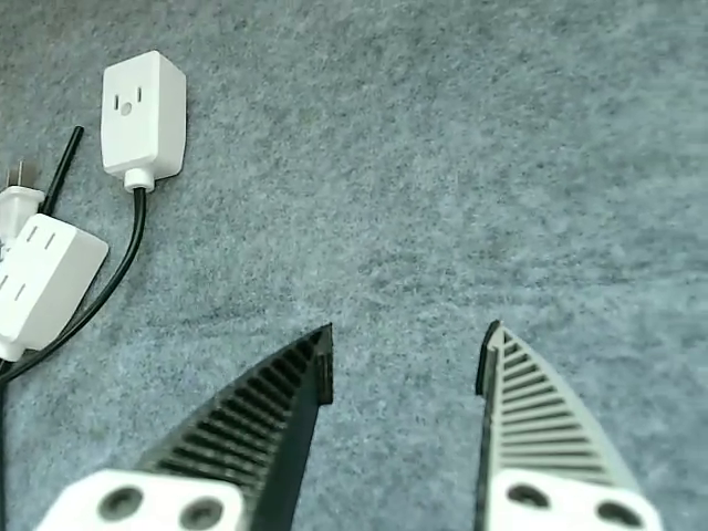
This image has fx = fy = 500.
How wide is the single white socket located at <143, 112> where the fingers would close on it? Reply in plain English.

3.3 cm wide.

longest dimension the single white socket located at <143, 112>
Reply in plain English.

About 5.6 cm, I think.

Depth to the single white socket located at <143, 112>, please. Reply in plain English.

Around 19.8 cm.

